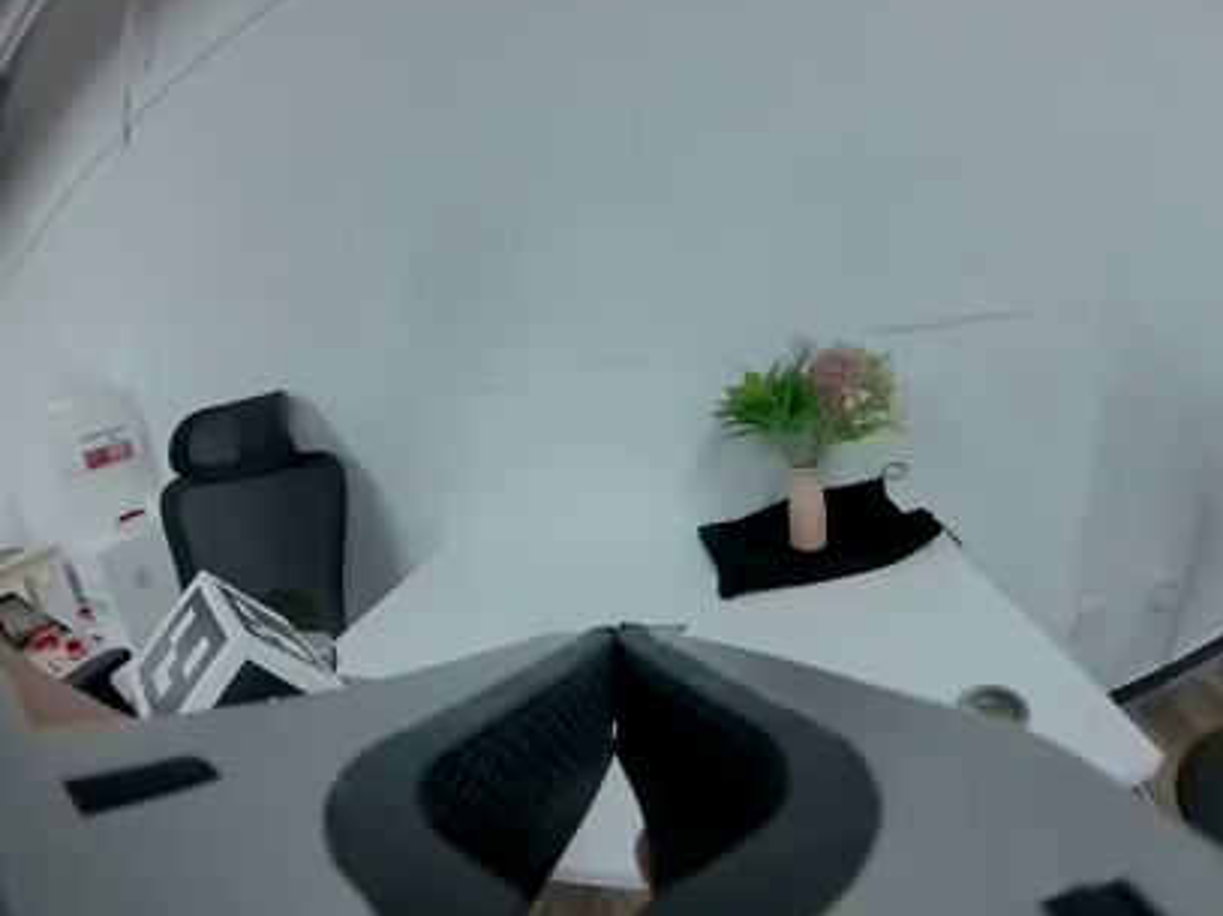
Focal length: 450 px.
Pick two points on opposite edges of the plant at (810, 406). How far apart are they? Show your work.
Physical size ≈ 13.7 cm
Edges: (787, 359), (830, 445)
Size in the image = sqrt((830 - 787)^2 + (445 - 359)^2) = 96 px
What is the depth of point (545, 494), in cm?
82.5
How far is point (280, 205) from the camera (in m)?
0.818
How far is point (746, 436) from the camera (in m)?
0.753
